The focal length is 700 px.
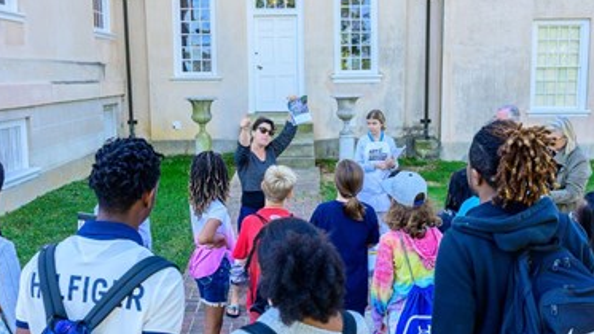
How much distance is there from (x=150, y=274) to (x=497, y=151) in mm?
1218

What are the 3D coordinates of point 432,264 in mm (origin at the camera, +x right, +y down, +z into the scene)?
(760, 551, 3890)

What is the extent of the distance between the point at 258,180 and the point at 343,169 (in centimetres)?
188

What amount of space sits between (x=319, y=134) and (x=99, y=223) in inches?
559

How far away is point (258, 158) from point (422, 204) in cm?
250

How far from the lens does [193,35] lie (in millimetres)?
16453

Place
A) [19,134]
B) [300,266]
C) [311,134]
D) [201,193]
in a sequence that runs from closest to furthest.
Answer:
[300,266] < [201,193] < [19,134] < [311,134]

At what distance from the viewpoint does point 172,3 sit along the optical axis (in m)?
16.3

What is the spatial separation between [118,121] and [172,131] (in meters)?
1.32

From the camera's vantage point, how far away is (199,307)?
6.40 metres

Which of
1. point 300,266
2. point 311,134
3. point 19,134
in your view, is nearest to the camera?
point 300,266

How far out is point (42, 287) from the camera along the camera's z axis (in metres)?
2.18

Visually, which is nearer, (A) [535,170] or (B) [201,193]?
(A) [535,170]

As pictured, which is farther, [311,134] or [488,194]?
[311,134]

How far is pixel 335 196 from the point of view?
11.4 meters

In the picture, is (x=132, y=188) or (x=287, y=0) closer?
(x=132, y=188)

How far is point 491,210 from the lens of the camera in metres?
2.39

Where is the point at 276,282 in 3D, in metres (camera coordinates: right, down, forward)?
(-0.07, 0.37, 2.19)

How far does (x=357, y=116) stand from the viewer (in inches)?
639

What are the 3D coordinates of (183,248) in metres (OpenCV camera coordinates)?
(-1.35, 0.98, 8.24)

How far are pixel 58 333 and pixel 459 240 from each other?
133 cm

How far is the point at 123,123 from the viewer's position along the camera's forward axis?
665 inches

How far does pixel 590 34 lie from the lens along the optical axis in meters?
15.6
